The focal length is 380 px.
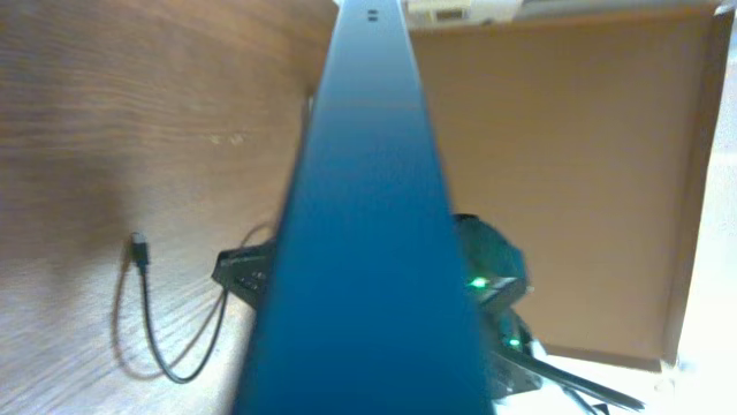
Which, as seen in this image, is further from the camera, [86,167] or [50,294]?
[86,167]

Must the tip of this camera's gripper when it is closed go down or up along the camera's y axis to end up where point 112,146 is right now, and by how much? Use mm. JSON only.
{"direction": "up", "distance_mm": 78}

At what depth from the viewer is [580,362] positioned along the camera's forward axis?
0.963m

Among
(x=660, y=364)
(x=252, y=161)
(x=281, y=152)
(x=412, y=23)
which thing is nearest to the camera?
(x=252, y=161)

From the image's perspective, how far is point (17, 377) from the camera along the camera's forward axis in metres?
0.218

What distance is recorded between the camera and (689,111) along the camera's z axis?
2.701 feet

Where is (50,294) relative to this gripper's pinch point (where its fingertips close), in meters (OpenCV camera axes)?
(-0.199, 0.020, 0.137)

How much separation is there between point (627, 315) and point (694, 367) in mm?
1825

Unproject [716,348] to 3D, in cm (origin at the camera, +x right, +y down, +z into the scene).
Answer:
(196.1, 79.1, 209.0)

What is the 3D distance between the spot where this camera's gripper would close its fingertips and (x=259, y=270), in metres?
0.199

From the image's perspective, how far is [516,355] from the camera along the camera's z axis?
0.321 meters

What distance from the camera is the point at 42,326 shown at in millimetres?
229

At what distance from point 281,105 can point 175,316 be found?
31.2 centimetres

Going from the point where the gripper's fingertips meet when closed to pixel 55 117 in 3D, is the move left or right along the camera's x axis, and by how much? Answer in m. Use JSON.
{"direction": "left", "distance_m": 0.195}

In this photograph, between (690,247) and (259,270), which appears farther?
(690,247)

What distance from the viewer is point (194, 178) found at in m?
0.357

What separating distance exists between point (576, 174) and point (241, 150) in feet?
2.606

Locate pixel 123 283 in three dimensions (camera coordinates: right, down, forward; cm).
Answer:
(-18.8, 5.7, 28.4)

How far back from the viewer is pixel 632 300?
2.995 ft

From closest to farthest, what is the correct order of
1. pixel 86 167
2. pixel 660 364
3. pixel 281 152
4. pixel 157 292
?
1. pixel 86 167
2. pixel 157 292
3. pixel 281 152
4. pixel 660 364

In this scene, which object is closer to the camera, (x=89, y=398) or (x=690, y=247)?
(x=89, y=398)

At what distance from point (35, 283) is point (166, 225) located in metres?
0.108

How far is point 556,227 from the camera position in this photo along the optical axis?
0.923 metres

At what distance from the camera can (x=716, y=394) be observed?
2.138 metres

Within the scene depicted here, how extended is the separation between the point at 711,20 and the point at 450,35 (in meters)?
0.543

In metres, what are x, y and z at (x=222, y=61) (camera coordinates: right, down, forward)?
(-0.154, -0.155, 0.393)

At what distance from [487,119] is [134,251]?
834 millimetres
